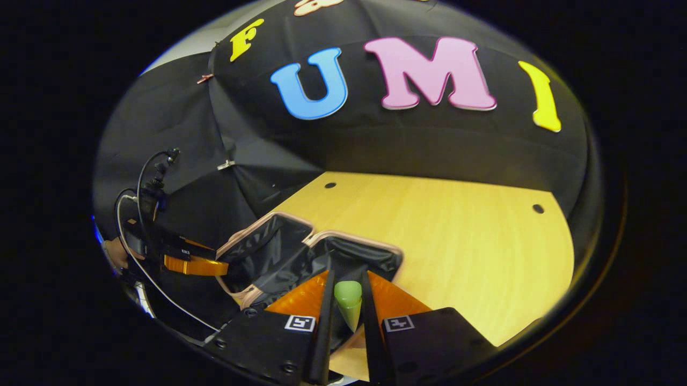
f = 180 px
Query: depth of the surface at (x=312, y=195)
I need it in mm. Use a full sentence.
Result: From where the picture was taken, the surface at (x=312, y=195) is about 756 mm away.
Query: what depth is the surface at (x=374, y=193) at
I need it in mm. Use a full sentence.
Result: The estimated depth of the surface at (x=374, y=193) from the camera is 654 mm.
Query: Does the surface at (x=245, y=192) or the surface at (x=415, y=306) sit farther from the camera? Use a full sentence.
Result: Of the surface at (x=245, y=192) and the surface at (x=415, y=306), the one with the larger depth is the surface at (x=245, y=192).
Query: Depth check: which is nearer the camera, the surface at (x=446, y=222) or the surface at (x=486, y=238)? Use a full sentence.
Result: Between the surface at (x=446, y=222) and the surface at (x=486, y=238), the one closer to the camera is the surface at (x=486, y=238).
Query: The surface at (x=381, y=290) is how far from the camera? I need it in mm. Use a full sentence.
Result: The surface at (x=381, y=290) appears at a camera distance of 100 mm.
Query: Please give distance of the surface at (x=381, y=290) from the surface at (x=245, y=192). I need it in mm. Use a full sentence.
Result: The straight-line distance between the surface at (x=381, y=290) and the surface at (x=245, y=192) is 902 mm.
